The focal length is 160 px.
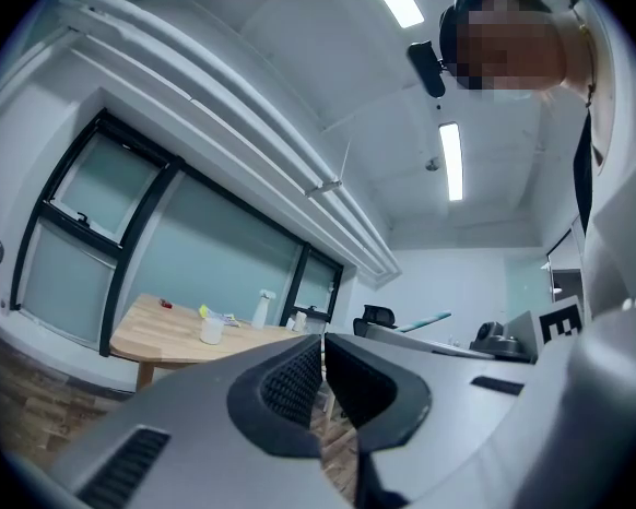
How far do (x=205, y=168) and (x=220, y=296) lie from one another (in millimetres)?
1137

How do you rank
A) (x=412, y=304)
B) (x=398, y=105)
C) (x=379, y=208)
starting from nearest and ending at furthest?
(x=398, y=105) → (x=412, y=304) → (x=379, y=208)

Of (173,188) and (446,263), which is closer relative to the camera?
(173,188)

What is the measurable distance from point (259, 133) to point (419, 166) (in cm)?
234.4

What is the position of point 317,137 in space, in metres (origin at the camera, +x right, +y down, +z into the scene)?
(-0.007, -1.459, 1.775)

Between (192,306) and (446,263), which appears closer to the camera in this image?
(192,306)

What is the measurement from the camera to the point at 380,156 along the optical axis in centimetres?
216.1

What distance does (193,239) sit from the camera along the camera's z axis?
1216mm

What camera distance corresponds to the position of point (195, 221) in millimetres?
1218

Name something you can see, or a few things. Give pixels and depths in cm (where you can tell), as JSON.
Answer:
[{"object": "small white cup", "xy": [213, 329], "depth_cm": 56.8}, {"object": "wooden table", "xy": [163, 333]}]

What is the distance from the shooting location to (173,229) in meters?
1.08

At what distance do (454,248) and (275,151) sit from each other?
330.3 centimetres

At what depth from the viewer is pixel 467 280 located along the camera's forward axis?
88.70 inches

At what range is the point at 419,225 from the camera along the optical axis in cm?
318.7

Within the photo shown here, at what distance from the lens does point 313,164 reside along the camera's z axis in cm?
113.4

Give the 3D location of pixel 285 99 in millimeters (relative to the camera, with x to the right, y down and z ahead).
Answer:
(-355, -1693, 1374)

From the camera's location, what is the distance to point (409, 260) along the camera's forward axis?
9.998 feet

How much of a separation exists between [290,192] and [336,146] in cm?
118.1
